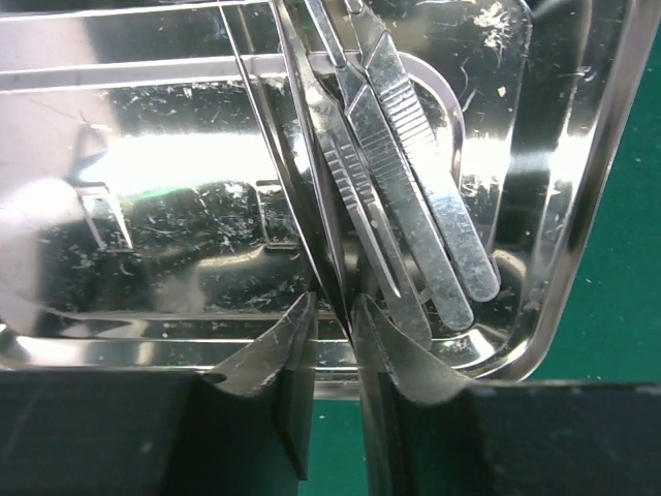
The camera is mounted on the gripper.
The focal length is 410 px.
**Question:** what depth is pixel (602, 94) at
A rough figure will do. Tell me briefly.
**Answer:** Looks like 104mm.

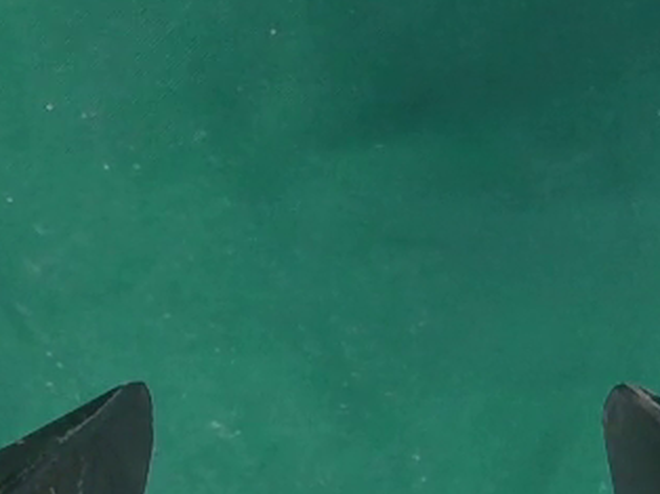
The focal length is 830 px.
**Question:** what depth is pixel (476, 160) at
A rough figure will do. Tell me briefly.
**Answer:** Looks like 179mm.

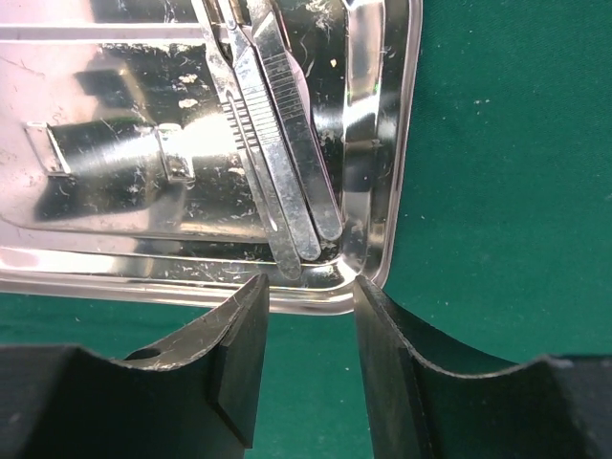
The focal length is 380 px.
**Question:** what depth is pixel (207, 156) at
A rough figure will do. Tell me briefly.
**Answer:** Looks like 158mm.

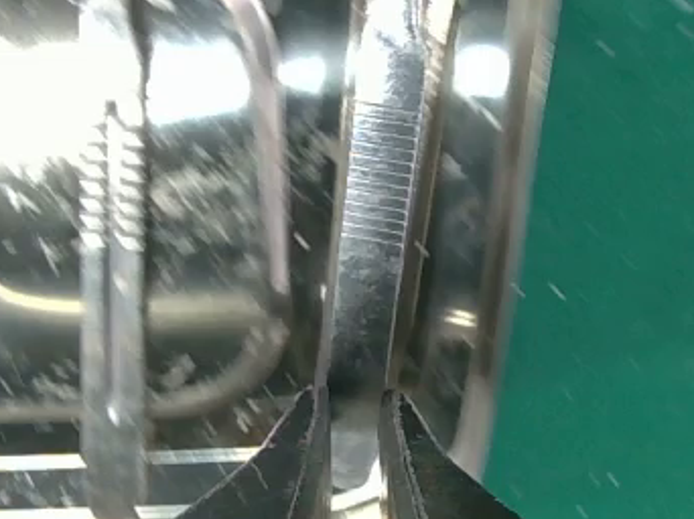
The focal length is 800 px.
**Question:** what depth is pixel (57, 134) at
A rough figure will do. Tell me briefly.
**Answer:** Looks like 123mm.

